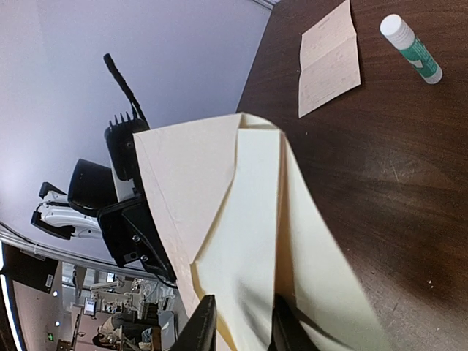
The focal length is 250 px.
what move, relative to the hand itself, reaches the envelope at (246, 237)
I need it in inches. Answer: Right 0.1 in, up 1.2 in, forward 0.3 in
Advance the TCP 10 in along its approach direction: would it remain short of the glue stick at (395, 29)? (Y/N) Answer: N
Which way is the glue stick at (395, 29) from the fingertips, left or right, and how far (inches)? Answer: Right 5.0 in
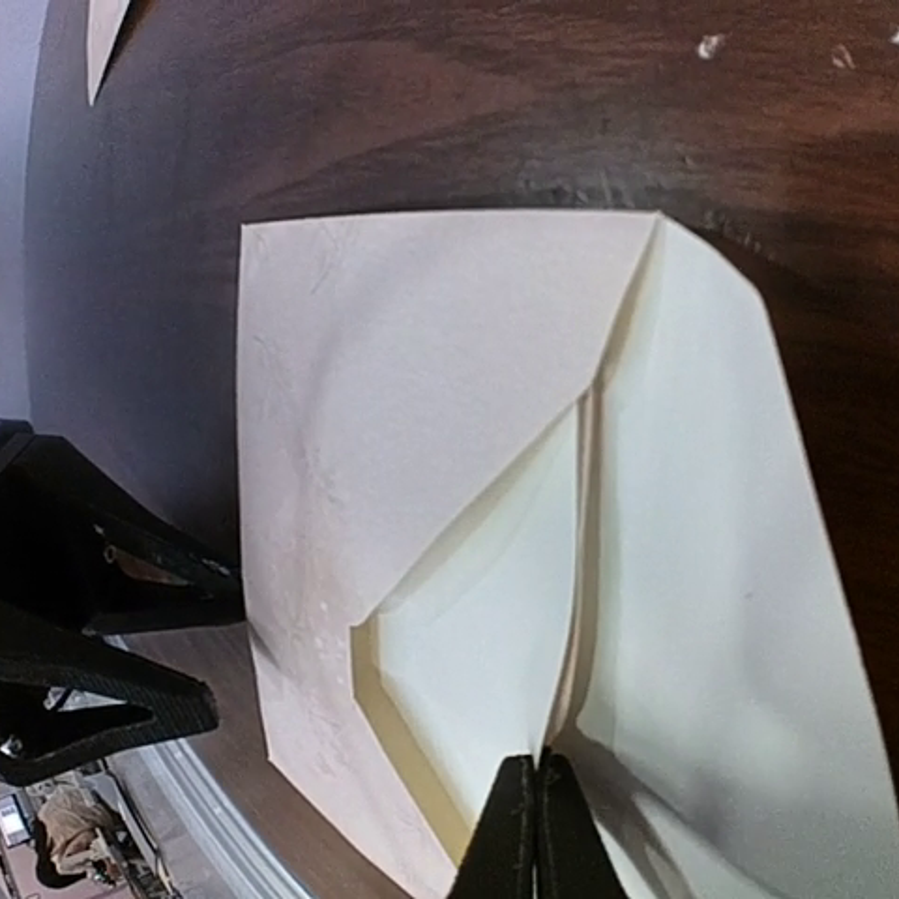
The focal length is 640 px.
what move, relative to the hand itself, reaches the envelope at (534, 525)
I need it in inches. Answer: Left 0.0 in, up 1.6 in, forward 0.6 in
